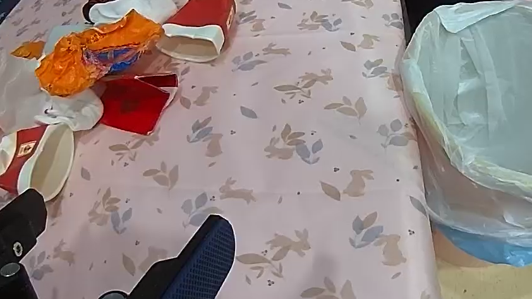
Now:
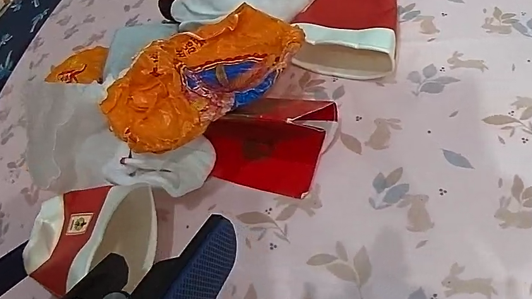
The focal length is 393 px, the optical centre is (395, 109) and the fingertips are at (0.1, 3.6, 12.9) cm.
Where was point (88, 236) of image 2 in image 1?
[31, 155]
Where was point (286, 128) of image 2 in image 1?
[148, 93]
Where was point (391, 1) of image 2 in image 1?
[225, 7]
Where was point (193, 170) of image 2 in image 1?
[87, 116]
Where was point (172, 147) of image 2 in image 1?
[72, 93]
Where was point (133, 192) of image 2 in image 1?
[58, 130]
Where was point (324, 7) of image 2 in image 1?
[186, 12]
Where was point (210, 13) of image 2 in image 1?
[113, 16]
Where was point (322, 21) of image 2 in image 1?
[181, 22]
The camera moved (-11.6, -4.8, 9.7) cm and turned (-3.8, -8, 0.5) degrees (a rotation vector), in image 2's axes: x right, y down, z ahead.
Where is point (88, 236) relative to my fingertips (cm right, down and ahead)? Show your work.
Match in image 1: (31, 155)
Lens distortion: too large to triangulate
Estimated depth ≈ 14.9 cm
Right of the camera ≈ -16.0 cm
Down from the camera ≈ 6.6 cm
Offset = (right, down, depth) − fingertips = (-16.0, 6.6, 14.9) − (0.1, 3.6, 12.9) = (-16.1, 3.0, 2.0) cm
Between the fingers? no
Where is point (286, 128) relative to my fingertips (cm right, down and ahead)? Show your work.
Match in image 1: (148, 93)
Lens distortion: too large to triangulate
Estimated depth ≈ 24.7 cm
Right of the camera ≈ -7.1 cm
Down from the camera ≈ 1.2 cm
Offset = (right, down, depth) − fingertips = (-7.1, 1.2, 24.7) − (0.1, 3.6, 12.9) = (-7.2, -2.4, 11.8) cm
Between the fingers? no
